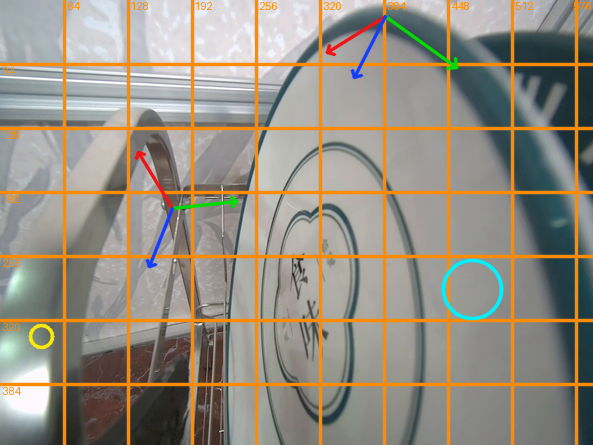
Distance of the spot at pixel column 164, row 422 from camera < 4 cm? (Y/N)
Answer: N
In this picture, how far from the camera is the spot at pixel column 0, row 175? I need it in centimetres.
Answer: 22.3 cm
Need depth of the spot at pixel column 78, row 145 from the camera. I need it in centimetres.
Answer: 23.2 cm
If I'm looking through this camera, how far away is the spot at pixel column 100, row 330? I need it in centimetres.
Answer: 40.6 cm
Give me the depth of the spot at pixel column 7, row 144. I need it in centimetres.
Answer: 20.9 cm
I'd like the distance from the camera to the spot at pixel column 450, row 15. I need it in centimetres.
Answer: 27.8 cm
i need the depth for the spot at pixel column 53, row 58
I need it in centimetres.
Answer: 18.7 cm
